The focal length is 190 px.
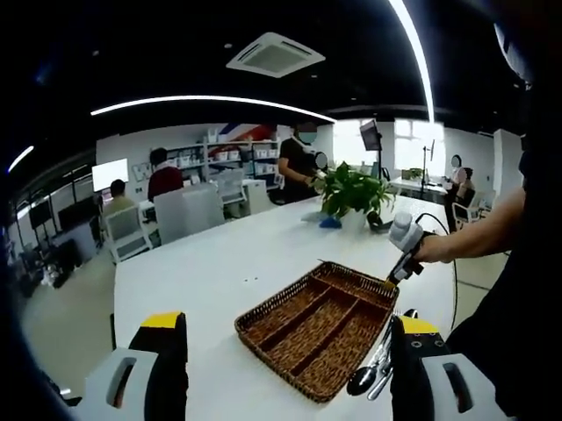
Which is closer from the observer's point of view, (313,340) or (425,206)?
(313,340)

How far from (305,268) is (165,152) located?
7.020 feet

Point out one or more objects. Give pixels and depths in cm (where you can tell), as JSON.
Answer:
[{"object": "white table", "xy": [211, 263], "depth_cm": 66.4}, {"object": "leafy potted plant", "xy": [349, 192], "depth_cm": 78.3}, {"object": "ceiling vent", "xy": [275, 55]}]

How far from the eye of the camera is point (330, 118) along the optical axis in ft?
16.480

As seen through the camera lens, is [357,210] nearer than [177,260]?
No

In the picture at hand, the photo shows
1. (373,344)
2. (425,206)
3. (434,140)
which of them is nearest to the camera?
(373,344)

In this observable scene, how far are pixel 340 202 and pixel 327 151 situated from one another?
5584 mm

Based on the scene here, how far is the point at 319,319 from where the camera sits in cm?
40.4

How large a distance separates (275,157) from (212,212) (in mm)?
4986

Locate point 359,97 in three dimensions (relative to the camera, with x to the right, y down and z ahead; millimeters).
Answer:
(1654, -3214, 3500)

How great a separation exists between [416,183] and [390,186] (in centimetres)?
72.5

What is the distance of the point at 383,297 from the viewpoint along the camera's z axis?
449mm

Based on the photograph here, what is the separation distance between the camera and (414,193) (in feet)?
10.069

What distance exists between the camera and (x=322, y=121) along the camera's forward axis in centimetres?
547.7

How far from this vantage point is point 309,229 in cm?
95.2

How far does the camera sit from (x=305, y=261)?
667mm

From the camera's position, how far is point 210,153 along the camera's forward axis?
4429mm

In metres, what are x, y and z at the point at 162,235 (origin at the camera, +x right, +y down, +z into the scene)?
(-0.783, 0.041, 0.918)
